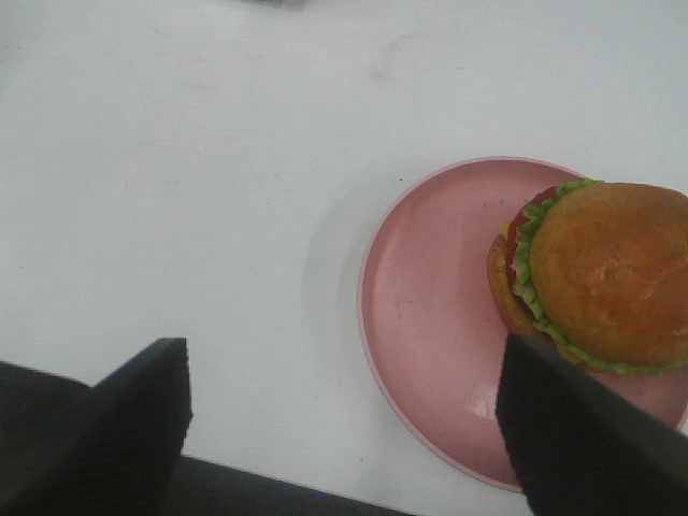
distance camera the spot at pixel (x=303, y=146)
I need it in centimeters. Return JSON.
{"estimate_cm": 40}
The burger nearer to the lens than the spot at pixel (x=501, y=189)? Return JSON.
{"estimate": true}
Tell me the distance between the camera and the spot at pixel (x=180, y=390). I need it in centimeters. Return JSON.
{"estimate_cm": 11}
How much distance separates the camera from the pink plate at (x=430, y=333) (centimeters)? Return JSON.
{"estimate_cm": 34}
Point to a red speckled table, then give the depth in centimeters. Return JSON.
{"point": null, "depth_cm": null}
